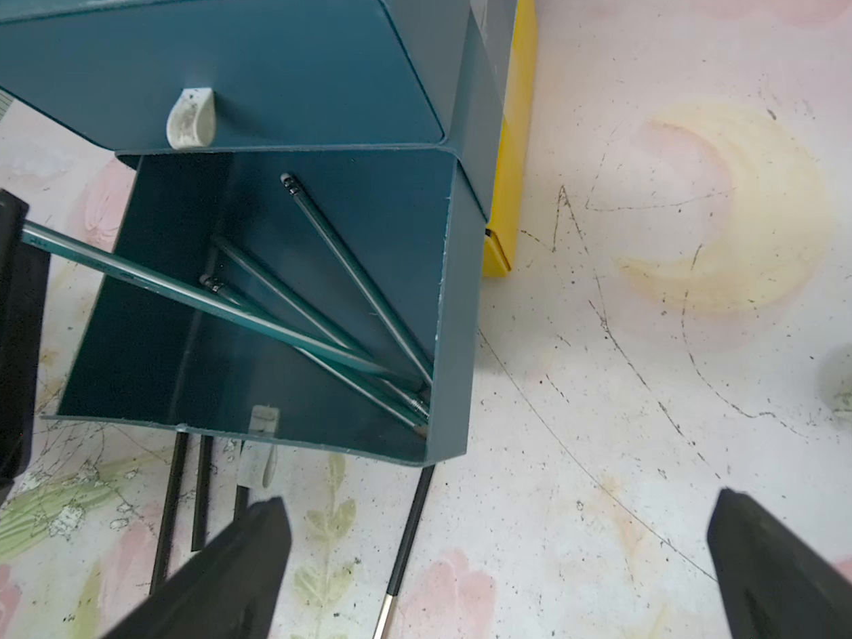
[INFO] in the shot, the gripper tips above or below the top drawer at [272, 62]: below
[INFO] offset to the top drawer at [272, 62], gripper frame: left 77 millimetres, up 76 millimetres and forward 104 millimetres
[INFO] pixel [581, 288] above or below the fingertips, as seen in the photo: above
